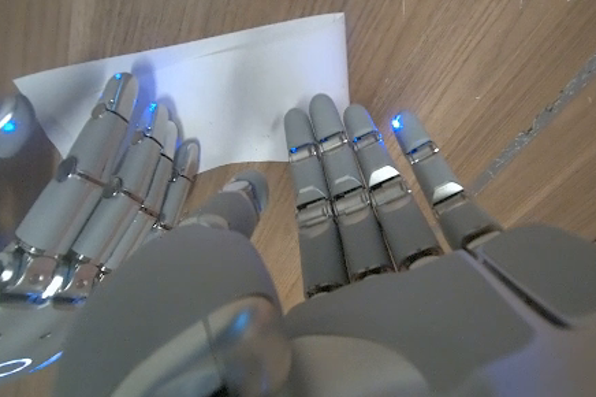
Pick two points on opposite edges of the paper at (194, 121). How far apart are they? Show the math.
Actual size ≈ 8.8 cm
Opposite edges: (179, 46), (204, 169)
Apparent size = √((204 - 179)² + (169 - 46)²) = 126 px
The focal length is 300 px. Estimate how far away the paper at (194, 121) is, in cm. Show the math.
Distance = focal length × actual size / apparent size = 300 × 8.8 / 126 = 21.0 cm
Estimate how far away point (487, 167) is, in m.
0.312
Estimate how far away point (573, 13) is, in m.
0.228
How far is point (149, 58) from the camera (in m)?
0.195
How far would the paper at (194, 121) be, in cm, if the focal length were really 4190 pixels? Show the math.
Distance = focal length × actual size / apparent size = 4190 × 8.8 / 126 = 292.6 cm
